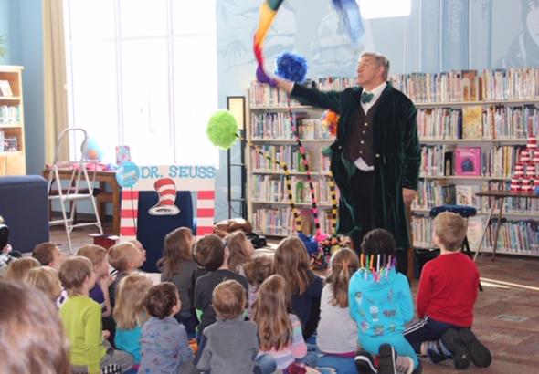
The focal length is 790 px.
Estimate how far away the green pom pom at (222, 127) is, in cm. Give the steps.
Endpoints: (222, 110), (222, 149)
Actual size ≈ 34.6 cm
Size in the image = 149 − 110 = 39 px
Distance = focal length × actual size ÷ size in the image = 790 × 34.6 ÷ 39 = 700.9 cm
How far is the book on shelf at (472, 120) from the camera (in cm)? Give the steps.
Endpoints: (472, 105), (472, 139)
Actual size ≈ 31.5 cm
Size in the image = 139 − 105 = 34 px
Distance = focal length × actual size ÷ size in the image = 790 × 31.5 ÷ 34 = 731.9 cm
